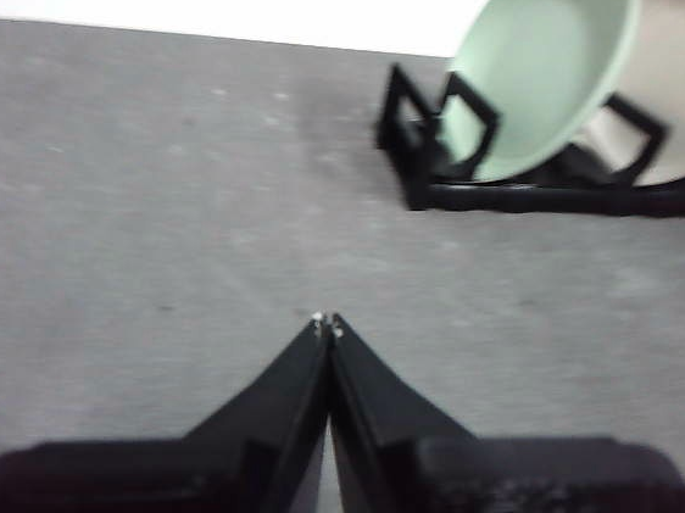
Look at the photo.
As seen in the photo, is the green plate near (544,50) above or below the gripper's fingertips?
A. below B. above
B. above
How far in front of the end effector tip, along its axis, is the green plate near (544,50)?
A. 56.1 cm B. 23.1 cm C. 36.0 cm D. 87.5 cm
C. 36.0 cm
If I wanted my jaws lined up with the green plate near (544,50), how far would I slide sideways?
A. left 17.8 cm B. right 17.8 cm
B. right 17.8 cm
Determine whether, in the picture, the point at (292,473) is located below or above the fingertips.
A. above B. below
B. below
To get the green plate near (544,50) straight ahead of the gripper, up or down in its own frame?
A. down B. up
B. up
